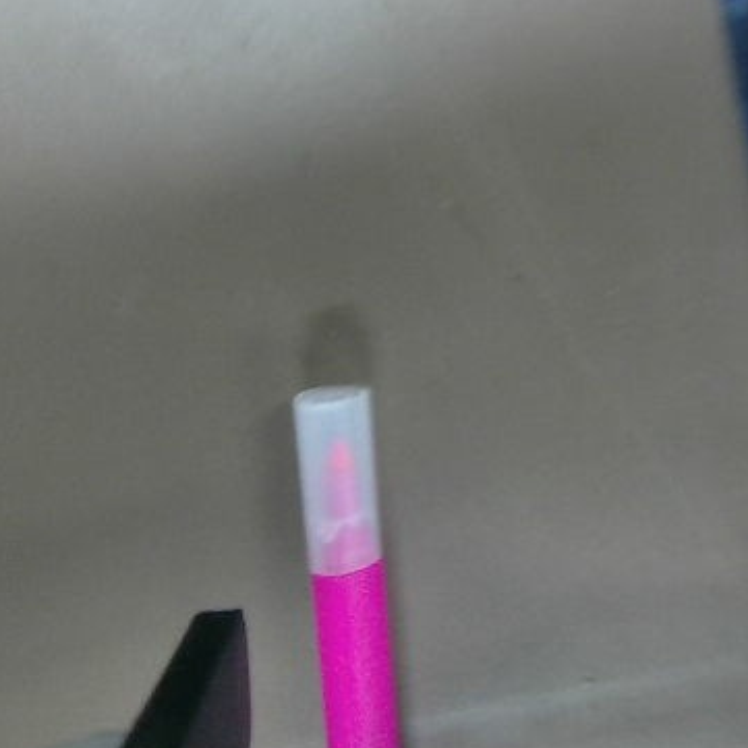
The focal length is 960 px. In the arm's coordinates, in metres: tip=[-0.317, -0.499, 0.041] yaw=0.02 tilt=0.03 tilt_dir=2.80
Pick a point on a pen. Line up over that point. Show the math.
Pen: at (353, 610)
Where the gripper would land: (525, 528)
Offset right in the picture ~ -0.037 m
Offset up in the picture ~ -0.014 m
Picture right, in the arm's axes = (cos(yaw), sin(yaw)) = (cos(0.02), sin(0.02)) = (1.000, 0.020)
Picture up, in the arm's axes = (-sin(yaw), cos(yaw)) = (-0.020, 1.000)
Move = offset right * picture right + offset up * picture up = -0.037 * (1.000, 0.020) + (-0.014) * (-0.020, 1.000) = (-0.037, -0.015) m
New position = tip + move = (-0.317, -0.499) + (-0.037, -0.015) = (-0.354, -0.514) m
Length of the move = sqrt((-0.037)**2 + (-0.015)**2) = 0.040 m
Lined up before moving (within 0.02 m)? 0.040 >= 0.02, so no
